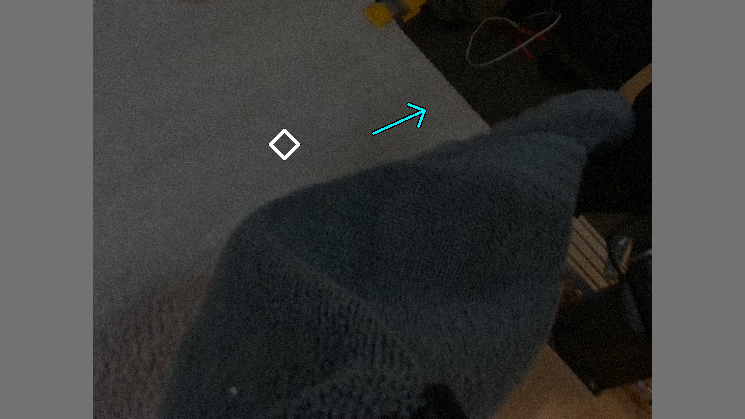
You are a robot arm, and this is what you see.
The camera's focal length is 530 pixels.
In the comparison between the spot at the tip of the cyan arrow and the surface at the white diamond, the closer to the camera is the surface at the white diamond.
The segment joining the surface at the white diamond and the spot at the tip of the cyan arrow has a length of 16.8 centimeters.
